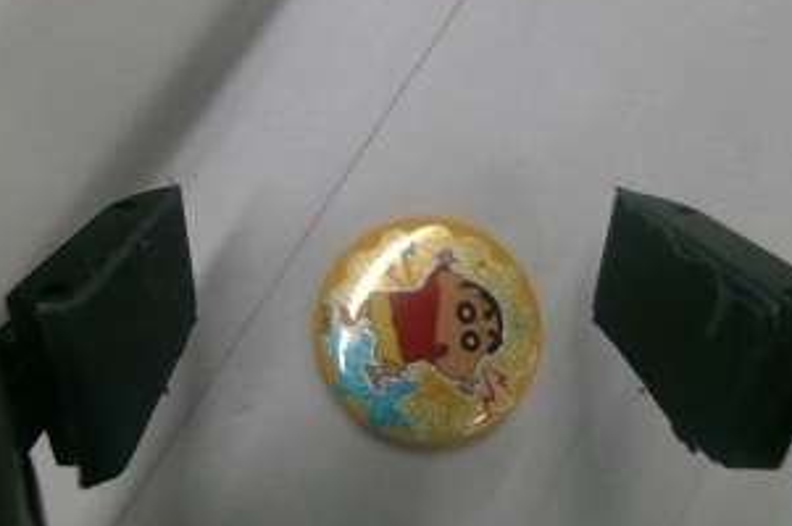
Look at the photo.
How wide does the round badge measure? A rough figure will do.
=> 0.04 metres.
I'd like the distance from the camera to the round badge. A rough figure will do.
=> 0.11 metres.
